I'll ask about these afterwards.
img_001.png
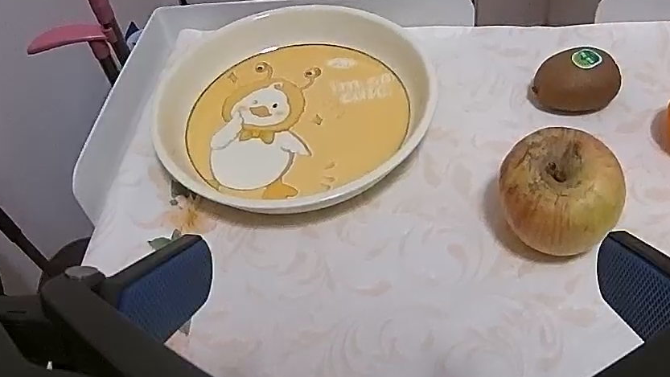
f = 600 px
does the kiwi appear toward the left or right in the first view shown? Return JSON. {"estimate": "right"}
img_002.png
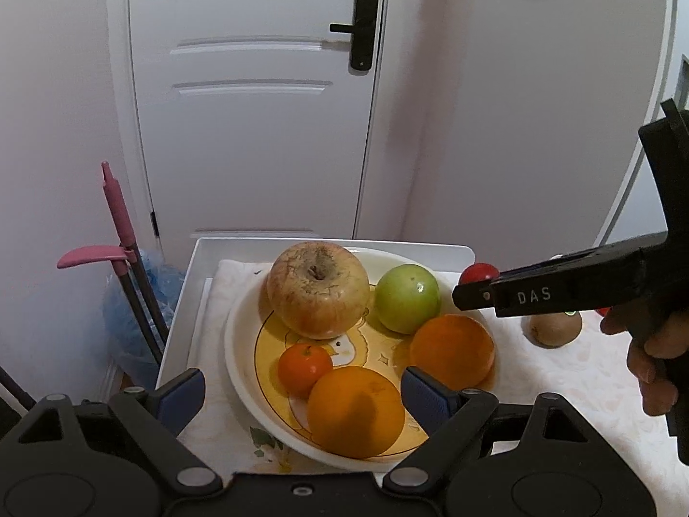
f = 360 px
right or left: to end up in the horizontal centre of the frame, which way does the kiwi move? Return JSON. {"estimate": "left"}
